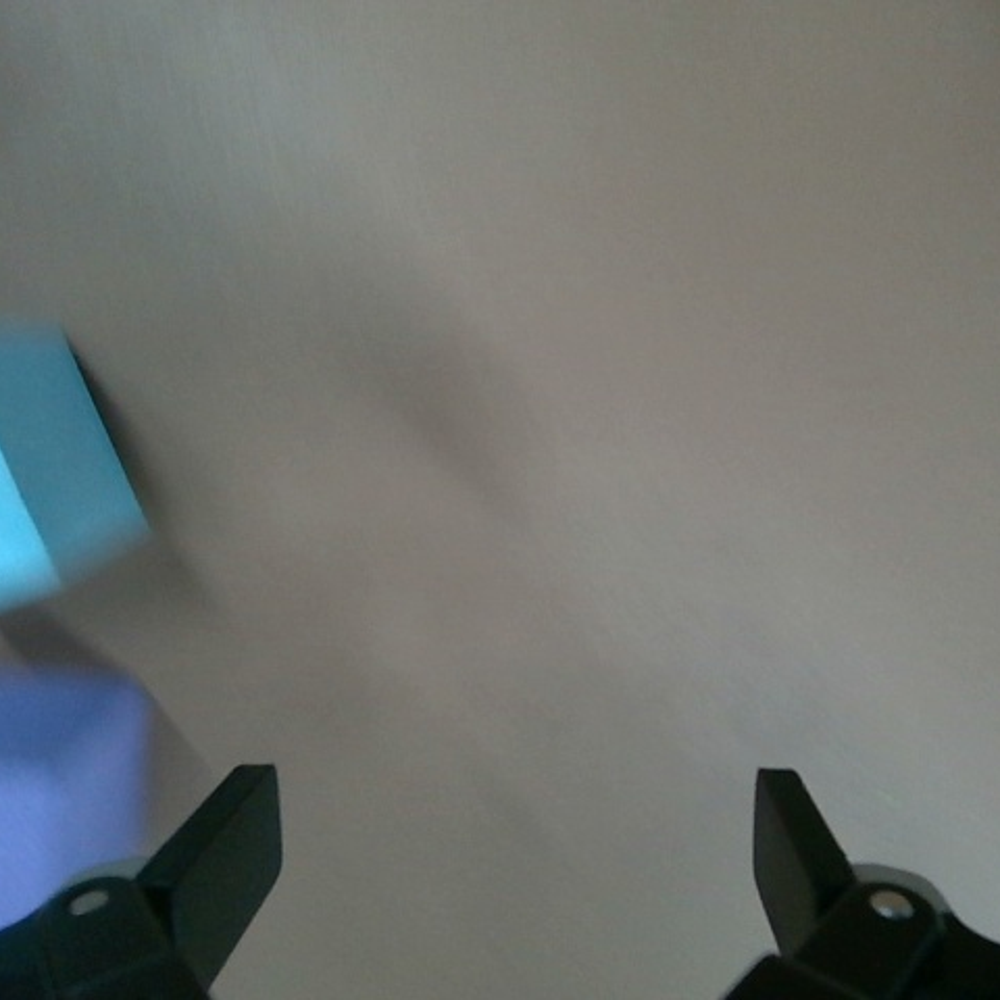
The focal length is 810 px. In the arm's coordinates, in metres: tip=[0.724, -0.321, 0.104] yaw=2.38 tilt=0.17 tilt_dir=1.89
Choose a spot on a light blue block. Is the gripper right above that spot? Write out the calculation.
Light blue block: at (11, 488)
Where the gripper would land: (486, 640)
Offset right in the picture ≈ -0.111 m
Offset up in the picture ≈ 0.064 m
Picture right, in the arm's axes = (cos(yaw), sin(yaw)) = (cos(2.38), sin(2.38)) = (-0.724, 0.690)
Picture up, in the arm's axes = (-sin(yaw), cos(yaw)) = (-0.690, -0.724)
Move = offset right × picture right + offset up × picture up = -0.111 × (-0.724, 0.690) + 0.064 × (-0.690, -0.724) = (0.036, -0.123) m
Target = tip + move = (0.724, -0.321) + (0.036, -0.123) = (0.760, -0.444) m
Distance to move = √(0.036² + (-0.123)²) = 0.128 m
Lined up (within 0.02 m)? 0.128 ≥ 0.02, so no
